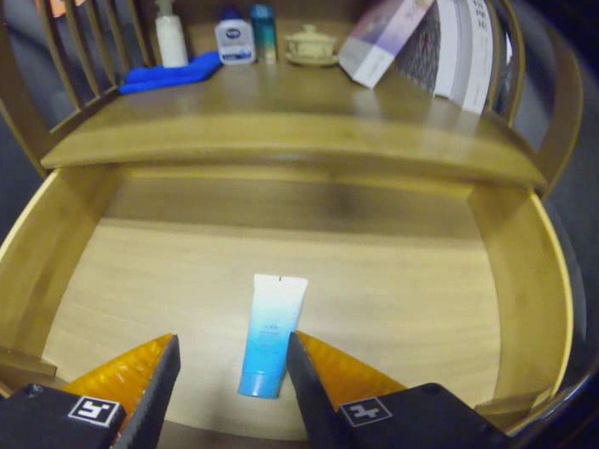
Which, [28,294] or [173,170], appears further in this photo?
[173,170]

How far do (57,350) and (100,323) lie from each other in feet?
0.220

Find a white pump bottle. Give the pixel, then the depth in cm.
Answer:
[171,33], 29.6 cm

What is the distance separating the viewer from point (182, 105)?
0.245 metres

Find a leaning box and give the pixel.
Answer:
[389, 31]

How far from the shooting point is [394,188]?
339mm

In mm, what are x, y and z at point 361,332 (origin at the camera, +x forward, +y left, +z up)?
(213, -58, -104)

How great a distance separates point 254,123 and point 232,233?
0.431 ft

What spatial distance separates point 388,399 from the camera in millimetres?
70

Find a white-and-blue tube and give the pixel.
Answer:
(272, 334)

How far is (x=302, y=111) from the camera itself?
0.747 feet

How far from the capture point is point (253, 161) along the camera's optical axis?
0.314 meters

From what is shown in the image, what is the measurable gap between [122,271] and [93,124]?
0.659ft

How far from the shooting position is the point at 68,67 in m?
0.177

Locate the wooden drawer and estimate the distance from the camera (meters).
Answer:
(29, 261), 0.155 meters

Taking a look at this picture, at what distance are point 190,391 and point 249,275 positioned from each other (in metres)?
0.133

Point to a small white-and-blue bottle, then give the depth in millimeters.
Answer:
[234,39], 327 millimeters

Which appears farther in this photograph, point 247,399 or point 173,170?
point 173,170

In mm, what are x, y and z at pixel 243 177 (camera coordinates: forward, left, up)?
(333, 69, 68)

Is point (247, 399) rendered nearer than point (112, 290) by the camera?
Yes

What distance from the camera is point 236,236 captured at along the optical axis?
0.275 metres

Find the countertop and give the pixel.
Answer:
[282,126]

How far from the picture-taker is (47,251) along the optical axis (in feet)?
0.594
